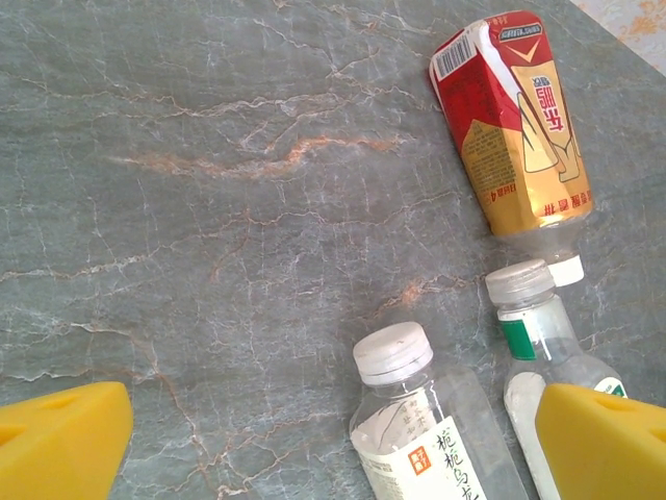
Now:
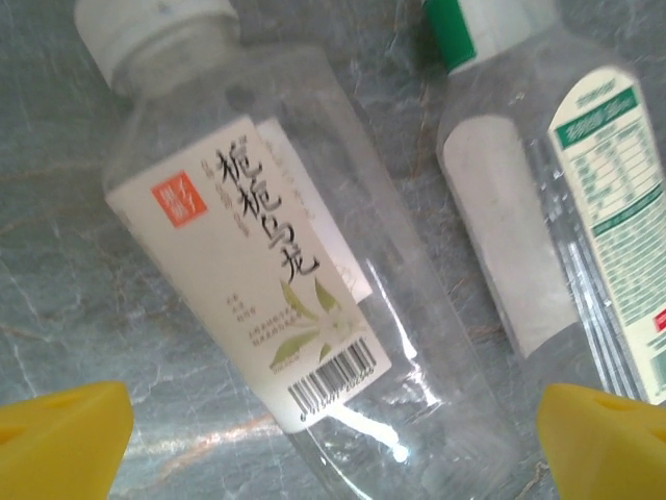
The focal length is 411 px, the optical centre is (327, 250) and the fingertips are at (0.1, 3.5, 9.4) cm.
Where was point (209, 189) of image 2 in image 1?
[433, 454]
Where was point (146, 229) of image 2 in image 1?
[401, 476]
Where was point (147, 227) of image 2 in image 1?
[402, 474]
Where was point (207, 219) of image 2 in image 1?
[431, 470]
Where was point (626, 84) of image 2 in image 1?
[617, 384]
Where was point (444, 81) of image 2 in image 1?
[504, 351]
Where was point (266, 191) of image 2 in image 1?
[457, 454]
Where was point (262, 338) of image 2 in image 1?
out of view
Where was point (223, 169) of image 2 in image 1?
[439, 443]
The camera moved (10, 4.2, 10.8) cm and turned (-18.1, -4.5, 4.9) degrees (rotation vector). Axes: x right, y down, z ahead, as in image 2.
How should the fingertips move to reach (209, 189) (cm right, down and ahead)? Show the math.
Match in image 1: (433, 454)
Lens distortion: small
Without the rotation = (433, 454) rotated by (18.1, 4.5, -4.9) degrees = (467, 303)
Parallax in x = 467 - 209 = 258 px
Pixels from centre = 467 - 327 = 140 px
Depth = (focal length * move right - pixels from centre * move ahead) / parallax = (411 * 10 - 140 * 10.8) / 258 = (4110 - 1512) / 258 = 2598 / 258 = 10.1 cm
Right of the camera = (x - centre x) * depth / focal length = (209 - 327) * 10.1 / 411 = -2.9 cm
Down from the camera = (y - centre y) * depth / focal length = (189 - 250) * 10.1 / 411 = -1.5 cm
Offset = (right, down, depth) - fingertips = (-2.9, -1.5, 10.1) - (0.1, 3.5, 9.4) = (-3.0, -5.0, 0.7) cm
If I closed now, would that point be between the fingertips? no
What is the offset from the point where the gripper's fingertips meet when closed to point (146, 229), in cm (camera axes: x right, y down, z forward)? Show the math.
Match in image 1: (401, 476)
Lens distortion: small
Without the rotation = (401, 476) rotated by (18.1, 4.5, -4.9) degrees = (437, 323)
Parallax in x = 437 - 146 = 291 px
Pixels from centre = 437 - 327 = 110 px
Depth = (focal length * move right - pixels from centre * move ahead) / parallax = (411 * 10 - 110 * 10.8) / 291 = (4110 - 1188) / 291 = 2922 / 291 = 10.0 cm
Right of the camera = (x - centre x) * depth / focal length = (146 - 327) * 10.0 / 411 = -4.4 cm
Down from the camera = (y - centre y) * depth / focal length = (229 - 250) * 10.0 / 411 = -0.5 cm
Offset = (right, down, depth) - fingertips = (-4.4, -0.5, 10.0) - (0.1, 3.5, 9.4) = (-4.5, -4.0, 0.6) cm
If I closed now, would that point be between the fingertips? no
